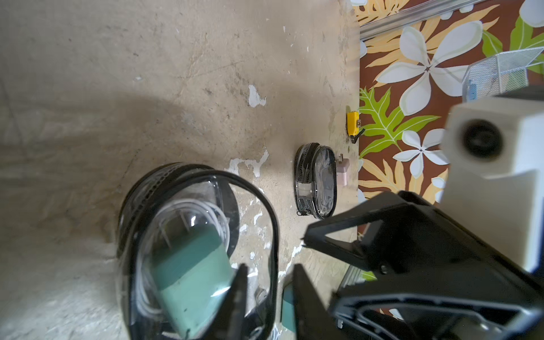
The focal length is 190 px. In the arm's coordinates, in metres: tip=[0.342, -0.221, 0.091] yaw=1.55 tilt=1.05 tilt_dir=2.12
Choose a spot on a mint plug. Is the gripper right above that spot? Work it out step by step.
Mint plug: pixel (191, 265)
Spot straight below the gripper: (214, 255)
Error right in the picture ~ -0.015 m
Error up in the picture ~ -0.001 m
Picture right, in the arm's axes = (cos(yaw), sin(yaw)) = (cos(1.55), sin(1.55)) = (0.021, 1.000)
Picture up, in the arm's axes = (-sin(yaw), cos(yaw)) = (-1.000, 0.021)
Move = error right * picture right + error up * picture up = -0.015 * (0.021, 1.000) + (-0.001) * (-1.000, 0.021) = (0.001, -0.015) m
Target = tip + move = (0.342, -0.221) + (0.001, -0.015) = (0.343, -0.236) m
Distance to move = sqrt(0.001**2 + (-0.015)**2) = 0.015 m
Lined up (within 0.02 m)? 0.015 < 0.02, so yes
